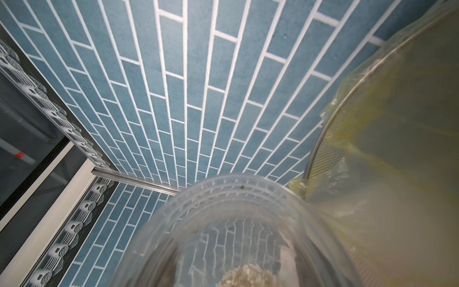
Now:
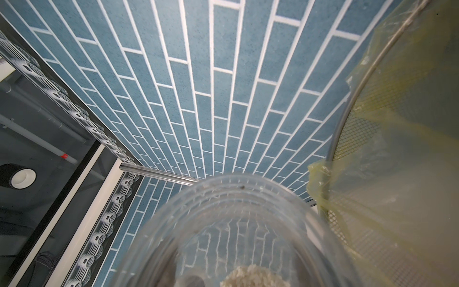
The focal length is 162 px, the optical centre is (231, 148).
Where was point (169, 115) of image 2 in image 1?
[158, 123]
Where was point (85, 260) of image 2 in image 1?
[40, 276]
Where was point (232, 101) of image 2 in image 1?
[222, 116]
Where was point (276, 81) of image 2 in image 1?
[263, 104]
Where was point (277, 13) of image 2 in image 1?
[267, 51]
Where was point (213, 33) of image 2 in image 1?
[211, 57]
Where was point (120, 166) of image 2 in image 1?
[93, 171]
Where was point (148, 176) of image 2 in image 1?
[124, 183]
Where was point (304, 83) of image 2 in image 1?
[286, 108]
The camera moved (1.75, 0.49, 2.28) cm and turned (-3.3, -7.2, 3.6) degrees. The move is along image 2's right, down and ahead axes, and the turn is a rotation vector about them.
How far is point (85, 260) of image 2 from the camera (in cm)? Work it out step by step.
Match in image 1: (40, 276)
Lens distortion: small, but non-square pixels can throw off triangulation
Estimated depth ≈ 64.3 cm
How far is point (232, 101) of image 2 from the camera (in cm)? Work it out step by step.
Match in image 1: (222, 116)
Lens distortion: small
With the camera's turn undone = (222, 116) rotated by (3.3, 7.2, -3.6) degrees = (240, 106)
Shift in x = 240 − 232 = 8 px, too small to triangulate
Estimated depth ≈ 34.5 cm
